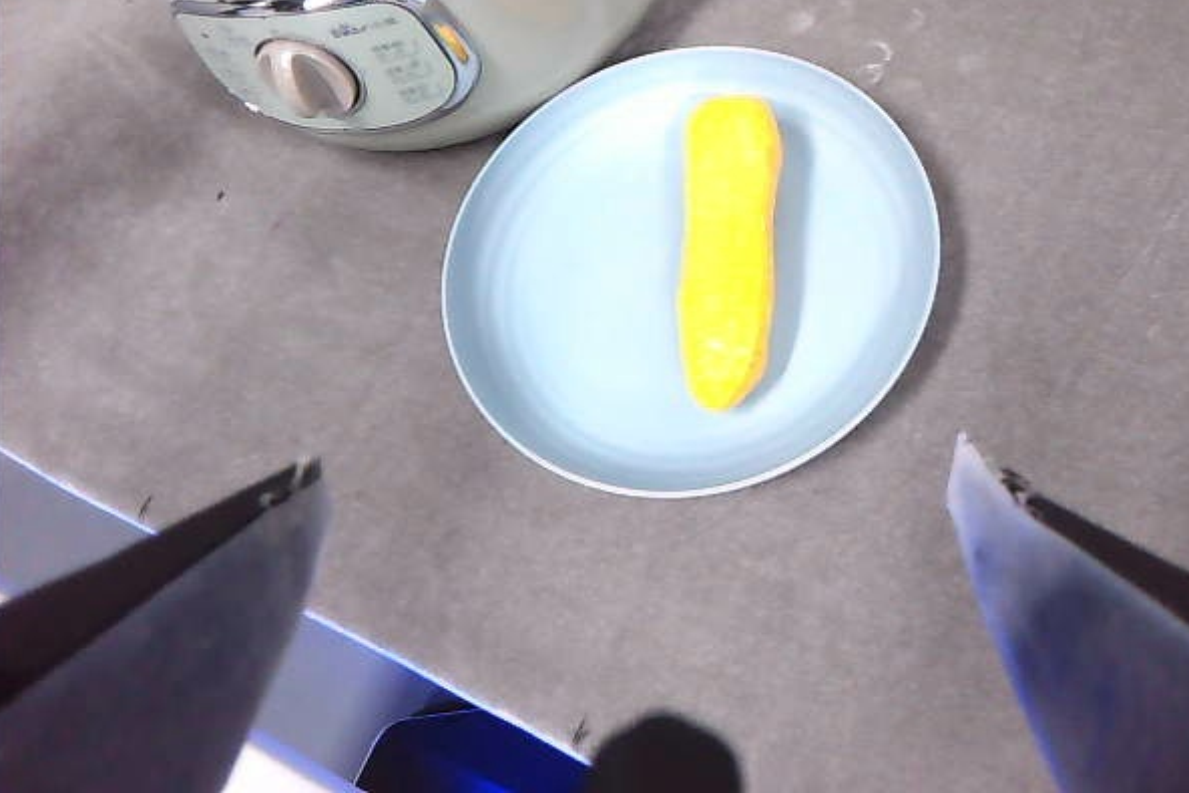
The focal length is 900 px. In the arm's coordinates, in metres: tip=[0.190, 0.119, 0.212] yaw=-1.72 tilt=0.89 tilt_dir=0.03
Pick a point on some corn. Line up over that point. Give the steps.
Corn: at (728, 251)
Spot straight below the gripper: (767, 667)
Error right in the picture ~ -0.003 m
Error up in the picture ~ 0.141 m
Picture right, in the arm's axes = (cos(yaw), sin(yaw)) = (cos(-1.72), sin(-1.72)) = (-0.149, -0.989)
Picture up, in the arm's axes = (-sin(yaw), cos(yaw)) = (0.989, -0.149)
Move = error right * picture right + error up * picture up = -0.003 * (-0.149, -0.989) + 0.141 * (0.989, -0.149) = (0.140, -0.018) m
Target = tip + move = (0.190, 0.119) + (0.140, -0.018) = (0.330, 0.101) m
Length of the move = sqrt(0.140**2 + (-0.018)**2) = 0.141 m
Lined up before the move (within 0.02 m)? 0.141 >= 0.02, so no
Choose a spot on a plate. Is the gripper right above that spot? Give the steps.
Plate: at (575, 292)
Spot straight below the gripper: (767, 667)
Error right in the picture ~ -0.073 m
Error up in the picture ~ 0.148 m
Picture right, in the arm's axes = (cos(yaw), sin(yaw)) = (cos(-1.72), sin(-1.72)) = (-0.149, -0.989)
Picture up, in the arm's axes = (-sin(yaw), cos(yaw)) = (0.989, -0.149)
Move = error right * picture right + error up * picture up = -0.073 * (-0.149, -0.989) + 0.148 * (0.989, -0.149) = (0.157, 0.050) m
Target = tip + move = (0.190, 0.119) + (0.157, 0.050) = (0.347, 0.169) m
Length of the move = sqrt(0.157**2 + 0.050**2) = 0.165 m
Lined up (within 0.02 m)? 0.165 >= 0.02, so no
